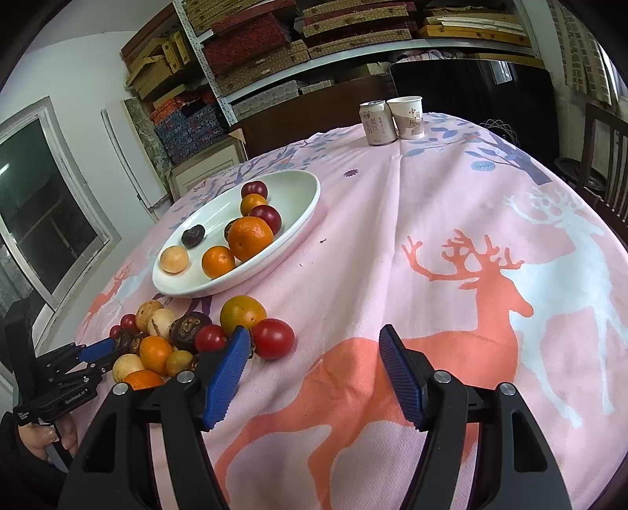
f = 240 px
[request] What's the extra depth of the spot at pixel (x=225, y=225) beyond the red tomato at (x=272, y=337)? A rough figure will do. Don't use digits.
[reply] Twenty-one centimetres.
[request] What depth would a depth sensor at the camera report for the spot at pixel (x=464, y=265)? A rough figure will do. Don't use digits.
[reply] Sixteen centimetres.
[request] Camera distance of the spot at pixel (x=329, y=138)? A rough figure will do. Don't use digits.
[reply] Fifty-seven centimetres.
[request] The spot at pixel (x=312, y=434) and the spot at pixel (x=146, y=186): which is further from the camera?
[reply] The spot at pixel (x=146, y=186).
